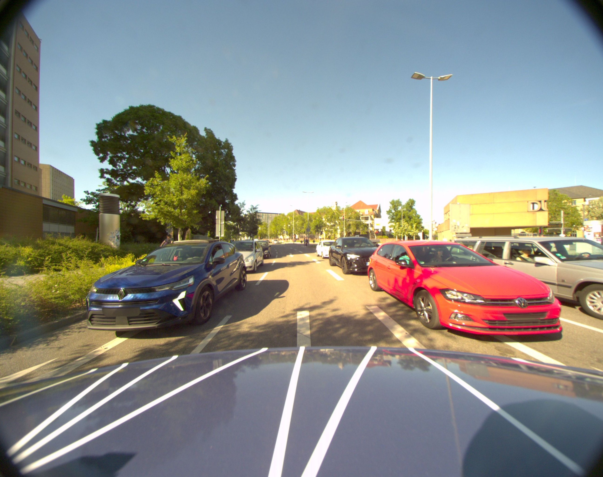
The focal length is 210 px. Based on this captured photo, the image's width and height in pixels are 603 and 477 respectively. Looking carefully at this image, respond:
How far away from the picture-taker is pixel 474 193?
29534 mm

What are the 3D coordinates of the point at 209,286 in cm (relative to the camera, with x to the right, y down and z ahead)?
(-190, 92, 431)

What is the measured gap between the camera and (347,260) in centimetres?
880

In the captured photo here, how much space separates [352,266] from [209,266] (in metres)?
5.53

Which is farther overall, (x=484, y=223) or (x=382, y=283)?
(x=484, y=223)

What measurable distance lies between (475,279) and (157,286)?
205 inches

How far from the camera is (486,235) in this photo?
104 ft

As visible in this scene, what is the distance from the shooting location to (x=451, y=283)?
3.38 meters

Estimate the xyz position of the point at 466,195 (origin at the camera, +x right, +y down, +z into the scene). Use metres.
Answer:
(23.13, -6.41, 29.87)

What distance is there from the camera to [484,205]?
2899 centimetres

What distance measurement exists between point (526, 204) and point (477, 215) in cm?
510

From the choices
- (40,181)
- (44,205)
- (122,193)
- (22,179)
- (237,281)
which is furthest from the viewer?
(40,181)

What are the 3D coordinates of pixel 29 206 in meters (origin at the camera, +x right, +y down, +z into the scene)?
(-21.00, -2.68, 16.29)

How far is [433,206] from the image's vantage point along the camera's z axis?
1391 cm

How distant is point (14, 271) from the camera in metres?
8.58

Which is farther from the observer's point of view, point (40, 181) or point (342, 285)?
point (40, 181)

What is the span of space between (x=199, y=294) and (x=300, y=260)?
43.9 ft

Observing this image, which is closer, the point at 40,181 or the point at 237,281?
the point at 237,281

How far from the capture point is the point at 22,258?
8.95m

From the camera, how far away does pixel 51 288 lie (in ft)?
15.9

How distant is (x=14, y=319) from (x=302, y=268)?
9.84 metres

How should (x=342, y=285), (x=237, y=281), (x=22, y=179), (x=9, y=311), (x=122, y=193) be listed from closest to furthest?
(x=9, y=311) → (x=237, y=281) → (x=342, y=285) → (x=122, y=193) → (x=22, y=179)

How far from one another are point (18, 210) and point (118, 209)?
8901mm
